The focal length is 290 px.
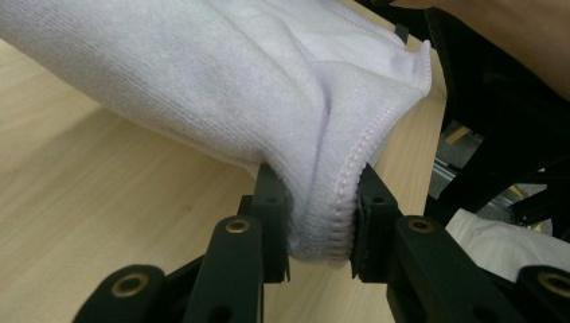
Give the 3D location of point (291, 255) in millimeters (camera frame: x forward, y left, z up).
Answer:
(94, -2, -30)

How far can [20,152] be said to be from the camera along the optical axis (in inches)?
6.61

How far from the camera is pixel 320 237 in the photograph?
87 mm

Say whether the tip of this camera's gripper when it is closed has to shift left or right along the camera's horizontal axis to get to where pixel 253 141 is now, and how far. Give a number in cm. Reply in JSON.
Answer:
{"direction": "left", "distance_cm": 2.1}

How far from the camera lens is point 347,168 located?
0.290ft

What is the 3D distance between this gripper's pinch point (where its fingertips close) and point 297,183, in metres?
0.02

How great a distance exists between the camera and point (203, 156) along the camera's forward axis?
0.20 m

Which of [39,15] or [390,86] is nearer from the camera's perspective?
[39,15]

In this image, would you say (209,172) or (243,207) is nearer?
(243,207)

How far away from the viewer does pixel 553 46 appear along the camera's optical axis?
263mm

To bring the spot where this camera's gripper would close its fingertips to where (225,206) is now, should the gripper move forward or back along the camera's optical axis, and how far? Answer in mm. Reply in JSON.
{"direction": "forward", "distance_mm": 76}

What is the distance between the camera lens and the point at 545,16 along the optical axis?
9.94 inches

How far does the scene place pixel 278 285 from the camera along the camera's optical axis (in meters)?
0.17

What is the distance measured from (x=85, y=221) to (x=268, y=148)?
12.8 centimetres

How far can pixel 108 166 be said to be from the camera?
0.588ft

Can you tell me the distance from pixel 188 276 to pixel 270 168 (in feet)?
0.14

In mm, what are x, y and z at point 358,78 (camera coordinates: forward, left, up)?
(128, -33, 36)

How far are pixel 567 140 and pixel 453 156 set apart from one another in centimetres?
106.1

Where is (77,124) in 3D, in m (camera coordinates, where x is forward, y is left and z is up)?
(0.188, 0.134, 0.024)

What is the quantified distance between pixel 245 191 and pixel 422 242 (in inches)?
5.76

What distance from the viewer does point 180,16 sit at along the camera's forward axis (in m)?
0.09

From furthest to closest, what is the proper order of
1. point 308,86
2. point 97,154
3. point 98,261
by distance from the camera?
point 97,154
point 98,261
point 308,86

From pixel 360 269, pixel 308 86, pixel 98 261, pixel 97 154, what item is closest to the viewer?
pixel 360 269

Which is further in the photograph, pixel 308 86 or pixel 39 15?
pixel 308 86

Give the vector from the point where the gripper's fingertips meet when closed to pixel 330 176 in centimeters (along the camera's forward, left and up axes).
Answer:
(-2.4, -0.3, 0.2)

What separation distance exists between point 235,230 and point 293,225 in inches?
1.08

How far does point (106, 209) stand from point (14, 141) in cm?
6.9
